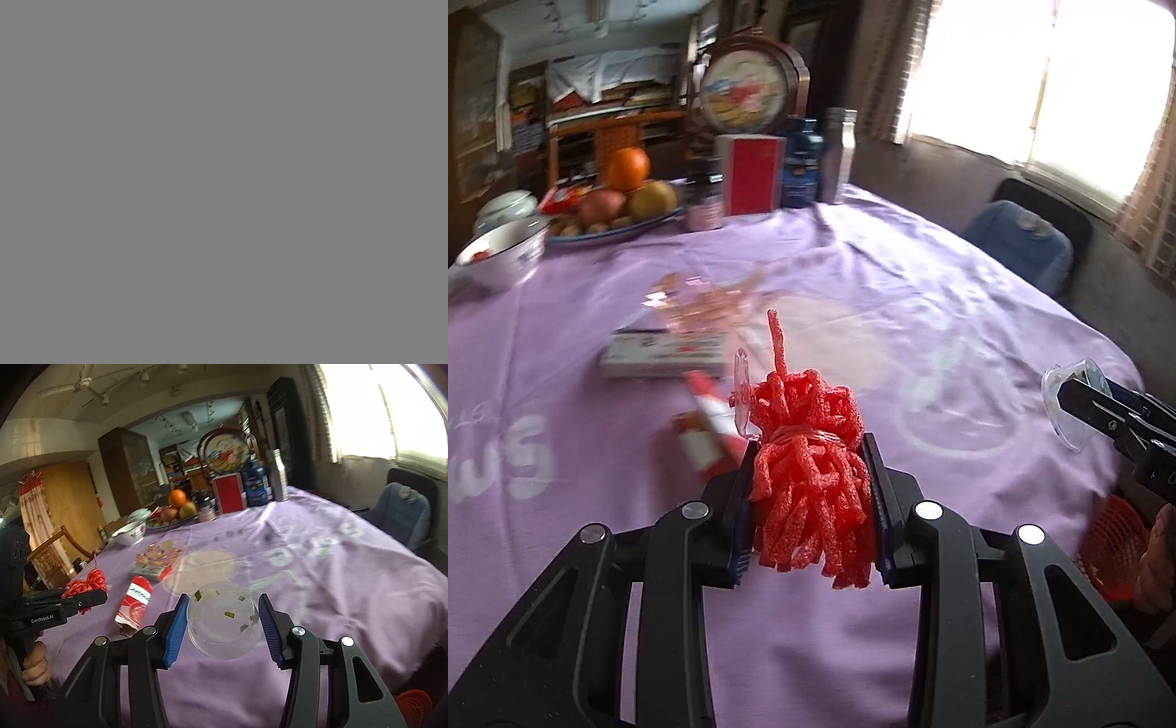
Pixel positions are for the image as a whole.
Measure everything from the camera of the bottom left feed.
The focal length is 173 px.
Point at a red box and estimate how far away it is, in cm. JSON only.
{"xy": [228, 492], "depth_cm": 60.8}
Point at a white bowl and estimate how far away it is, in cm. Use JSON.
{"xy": [128, 532], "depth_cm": 55.2}
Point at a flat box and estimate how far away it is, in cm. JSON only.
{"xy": [151, 569], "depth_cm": 35.5}
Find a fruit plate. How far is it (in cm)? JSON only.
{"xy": [173, 521], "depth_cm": 64.8}
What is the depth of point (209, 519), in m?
0.598
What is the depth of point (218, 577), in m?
0.310
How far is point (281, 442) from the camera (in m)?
1.747
